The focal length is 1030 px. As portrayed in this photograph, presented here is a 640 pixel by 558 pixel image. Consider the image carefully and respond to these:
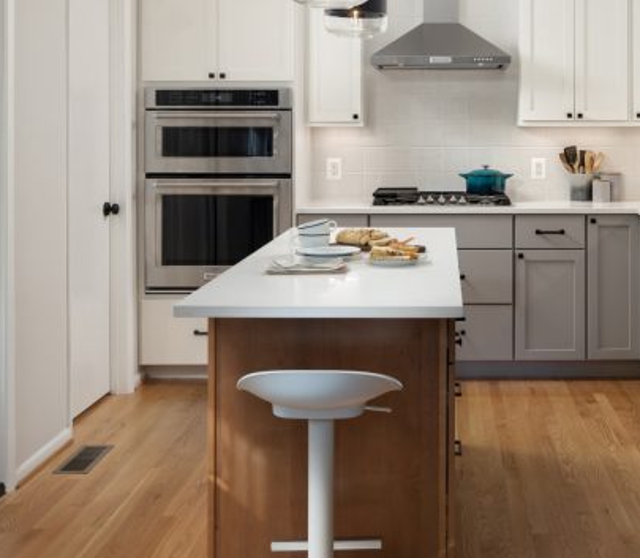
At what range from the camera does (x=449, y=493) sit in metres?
2.81

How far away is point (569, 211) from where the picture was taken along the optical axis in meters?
5.54

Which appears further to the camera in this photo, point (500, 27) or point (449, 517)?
point (500, 27)

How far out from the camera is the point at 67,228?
4.53 metres

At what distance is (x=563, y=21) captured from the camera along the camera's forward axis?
5.79 meters

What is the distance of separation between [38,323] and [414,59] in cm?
261

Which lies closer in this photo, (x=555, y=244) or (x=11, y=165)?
(x=11, y=165)

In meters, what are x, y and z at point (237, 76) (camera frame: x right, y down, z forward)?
(-0.44, -1.09, 5.55)

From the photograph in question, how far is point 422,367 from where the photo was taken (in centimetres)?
276

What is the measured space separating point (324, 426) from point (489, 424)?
2.58 meters

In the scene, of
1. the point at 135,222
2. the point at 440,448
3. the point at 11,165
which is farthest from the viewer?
the point at 135,222

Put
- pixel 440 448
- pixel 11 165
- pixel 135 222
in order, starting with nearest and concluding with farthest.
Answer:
pixel 440 448
pixel 11 165
pixel 135 222

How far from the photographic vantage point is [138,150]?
554cm

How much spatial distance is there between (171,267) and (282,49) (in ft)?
4.32

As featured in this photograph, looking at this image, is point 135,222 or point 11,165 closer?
point 11,165

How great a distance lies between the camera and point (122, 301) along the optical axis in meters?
5.46

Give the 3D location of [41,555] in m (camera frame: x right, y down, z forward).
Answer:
(-0.87, 0.87, 3.30)

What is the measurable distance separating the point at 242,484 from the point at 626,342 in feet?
11.2

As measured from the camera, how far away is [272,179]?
5.53 metres

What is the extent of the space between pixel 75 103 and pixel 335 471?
2.68 meters

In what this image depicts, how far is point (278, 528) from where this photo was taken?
2.81 m

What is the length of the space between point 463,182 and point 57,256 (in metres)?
2.71

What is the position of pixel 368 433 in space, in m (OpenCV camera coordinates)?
(0.13, 0.42, 2.80)
